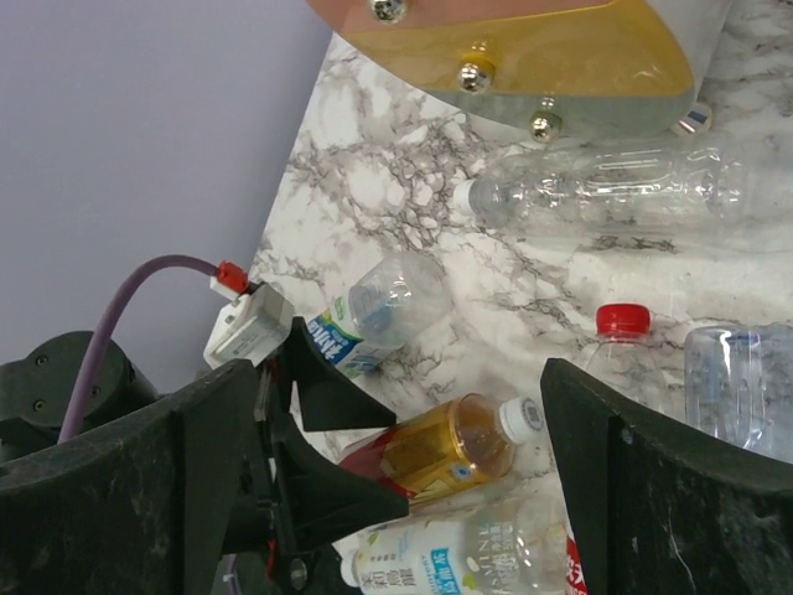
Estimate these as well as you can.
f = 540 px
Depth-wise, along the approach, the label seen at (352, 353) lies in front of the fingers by twenty centimetres.
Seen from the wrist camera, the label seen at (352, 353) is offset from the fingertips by five centimetres to the left.
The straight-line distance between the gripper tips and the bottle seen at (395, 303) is thirty centimetres.
